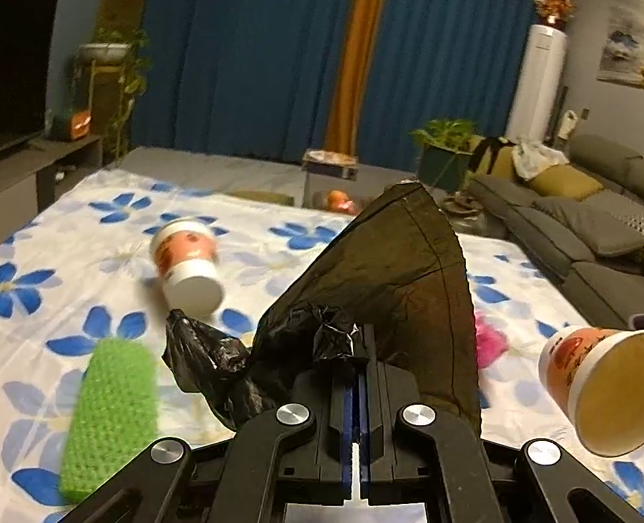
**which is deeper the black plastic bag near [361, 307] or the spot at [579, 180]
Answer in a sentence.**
From the camera's viewpoint, the farther of the black plastic bag near [361, 307] and the spot at [579, 180] is the spot at [579, 180].

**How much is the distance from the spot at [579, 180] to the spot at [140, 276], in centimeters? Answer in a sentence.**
The spot at [579, 180] and the spot at [140, 276] sit about 255.8 centimeters from each other.

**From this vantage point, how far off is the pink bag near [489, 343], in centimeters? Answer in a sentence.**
Seen from the camera, the pink bag near [489, 343] lies at a depth of 32.8 centimeters.

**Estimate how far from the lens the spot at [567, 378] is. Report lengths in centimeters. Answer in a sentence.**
In camera coordinates, the spot at [567, 378] has a depth of 17.5 centimeters.

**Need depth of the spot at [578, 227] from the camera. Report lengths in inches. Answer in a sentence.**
Relative to the camera, the spot at [578, 227] sits at a depth of 66.2 inches.

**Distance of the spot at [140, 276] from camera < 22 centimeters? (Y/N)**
N

